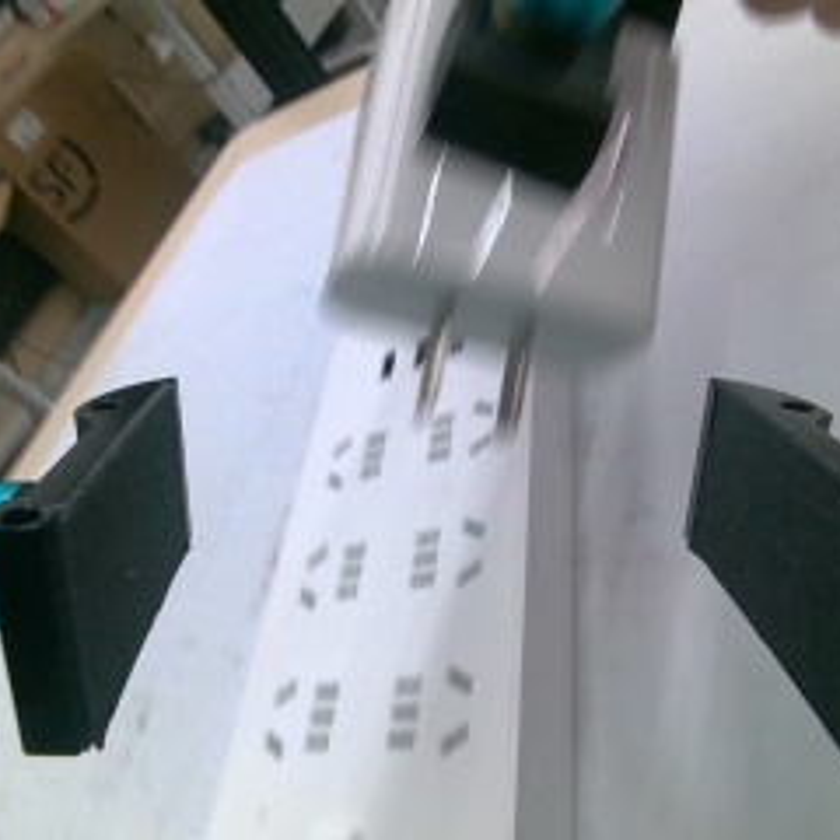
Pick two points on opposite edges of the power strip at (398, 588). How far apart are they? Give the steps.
True size ≈ 9.0 cm
Edge pixels: (271, 588), (572, 588)
Size in the image = 572 - 271 = 301 px
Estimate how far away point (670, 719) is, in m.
0.176
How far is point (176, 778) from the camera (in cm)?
24.7
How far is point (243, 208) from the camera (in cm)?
54.4
